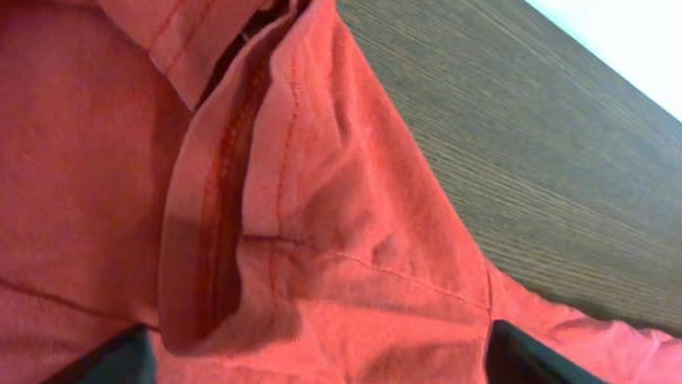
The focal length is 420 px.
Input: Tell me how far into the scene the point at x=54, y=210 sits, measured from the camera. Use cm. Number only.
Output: 9.0
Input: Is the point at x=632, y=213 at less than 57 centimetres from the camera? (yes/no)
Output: yes
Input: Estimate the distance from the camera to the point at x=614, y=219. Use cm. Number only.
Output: 22.3
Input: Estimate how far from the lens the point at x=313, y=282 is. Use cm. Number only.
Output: 11.1
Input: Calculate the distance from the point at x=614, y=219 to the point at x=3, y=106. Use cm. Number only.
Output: 25.7
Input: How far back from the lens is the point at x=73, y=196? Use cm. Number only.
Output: 9.3
